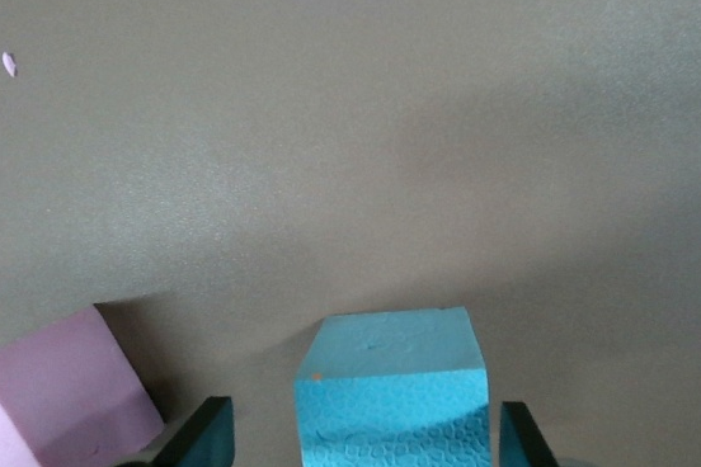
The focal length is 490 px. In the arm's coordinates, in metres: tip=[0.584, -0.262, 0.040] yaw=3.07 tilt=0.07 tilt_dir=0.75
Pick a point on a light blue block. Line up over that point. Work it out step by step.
Light blue block: at (391, 377)
Where the gripper would land: (366, 428)
Offset right in the image: about 0.010 m
Offset up in the image: about 0.024 m
Image right, in the arm's axes = (cos(yaw), sin(yaw)) = (cos(3.07), sin(3.07)) = (-0.997, 0.072)
Image up, in the arm's axes = (-sin(yaw), cos(yaw)) = (-0.072, -0.997)
Move = offset right * image right + offset up * image up = 0.010 * (-0.997, 0.072) + 0.024 * (-0.072, -0.997) = (-0.012, -0.023) m
Target = tip + move = (0.584, -0.262) + (-0.012, -0.023) = (0.572, -0.285) m
Distance to move = sqrt((-0.012)^2 + (-0.023)^2) = 0.026 m
Lined up already (within 0.02 m)? 0.026 >= 0.02, so no
